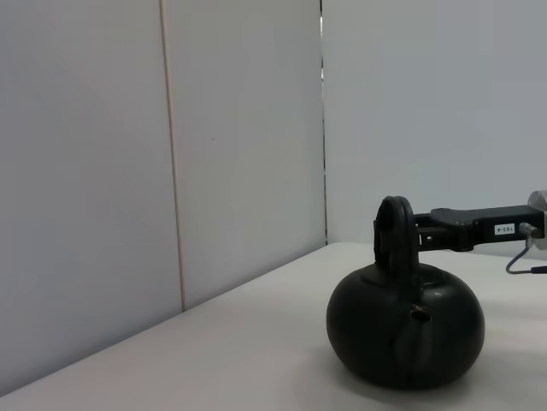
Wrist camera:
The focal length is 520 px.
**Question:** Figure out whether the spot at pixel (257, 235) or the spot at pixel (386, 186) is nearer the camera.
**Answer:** the spot at pixel (257, 235)

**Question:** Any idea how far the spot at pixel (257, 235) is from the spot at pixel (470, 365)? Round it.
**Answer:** 16 inches

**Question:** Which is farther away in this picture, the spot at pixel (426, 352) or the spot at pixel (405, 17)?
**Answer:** the spot at pixel (405, 17)

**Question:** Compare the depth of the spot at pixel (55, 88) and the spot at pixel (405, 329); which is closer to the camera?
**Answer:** the spot at pixel (405, 329)

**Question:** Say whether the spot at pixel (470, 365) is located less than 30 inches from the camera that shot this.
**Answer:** yep

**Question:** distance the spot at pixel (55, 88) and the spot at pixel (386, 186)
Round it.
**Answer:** 23 inches

